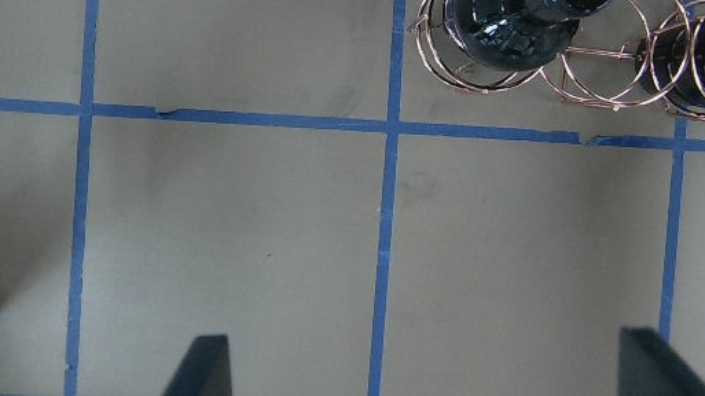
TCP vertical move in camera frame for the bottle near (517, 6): up
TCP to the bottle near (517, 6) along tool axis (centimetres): 17.5
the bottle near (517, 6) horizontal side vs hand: right
